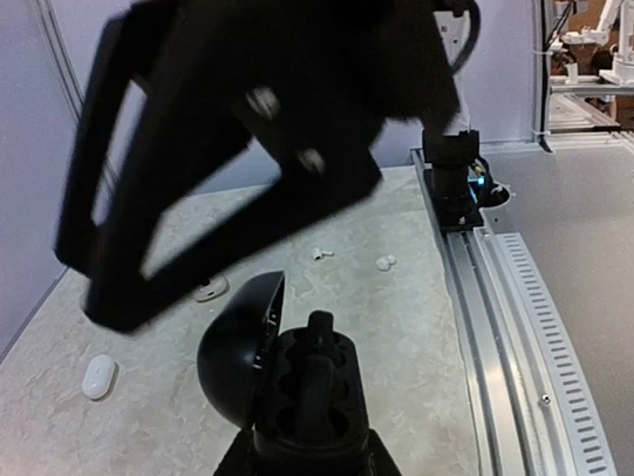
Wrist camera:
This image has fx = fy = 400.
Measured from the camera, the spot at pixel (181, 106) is seven centimetres away.
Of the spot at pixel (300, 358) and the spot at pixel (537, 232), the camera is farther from the spot at pixel (537, 232).
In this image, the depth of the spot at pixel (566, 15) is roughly sixty centimetres.
